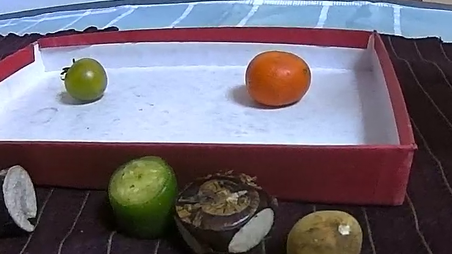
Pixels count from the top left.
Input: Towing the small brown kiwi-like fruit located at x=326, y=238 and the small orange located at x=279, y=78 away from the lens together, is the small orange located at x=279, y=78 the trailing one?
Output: no
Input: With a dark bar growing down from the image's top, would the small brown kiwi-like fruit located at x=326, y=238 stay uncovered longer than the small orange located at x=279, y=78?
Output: yes
